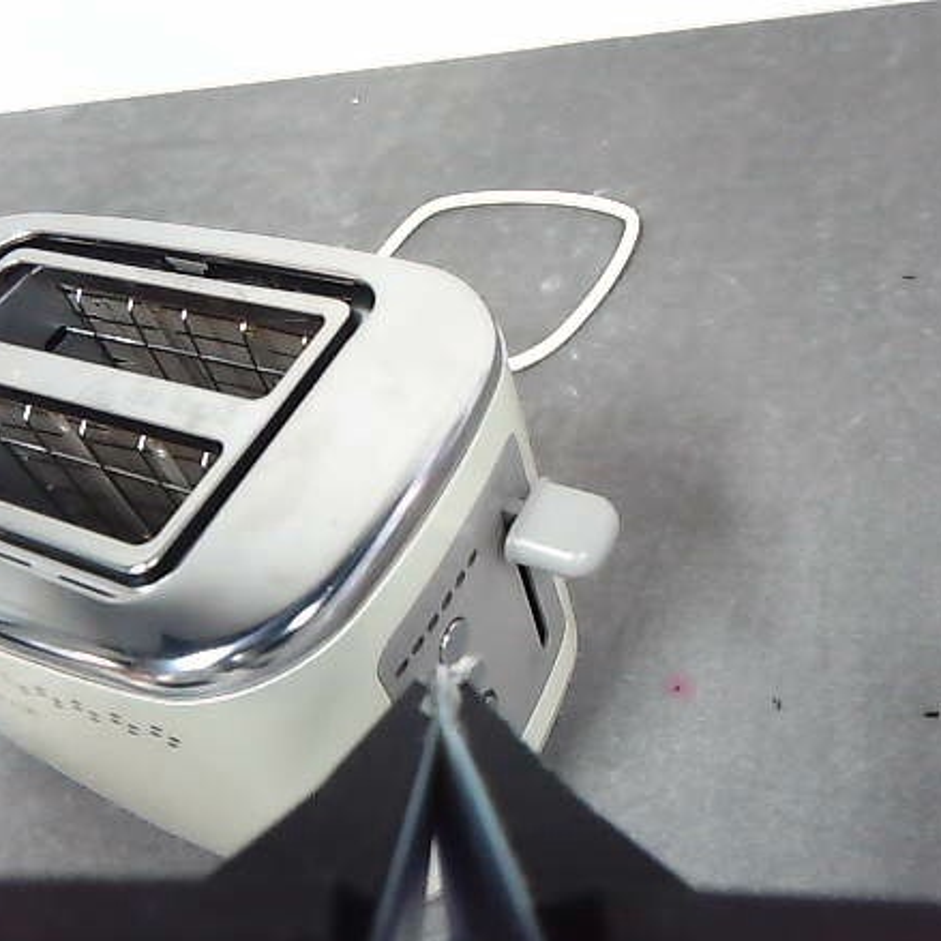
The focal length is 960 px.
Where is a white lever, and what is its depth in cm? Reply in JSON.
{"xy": [564, 530], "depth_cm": 27.0}
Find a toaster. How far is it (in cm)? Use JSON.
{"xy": [303, 526], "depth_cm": 23.1}
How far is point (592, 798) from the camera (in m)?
0.361
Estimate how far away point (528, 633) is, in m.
0.315
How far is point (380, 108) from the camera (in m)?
0.707
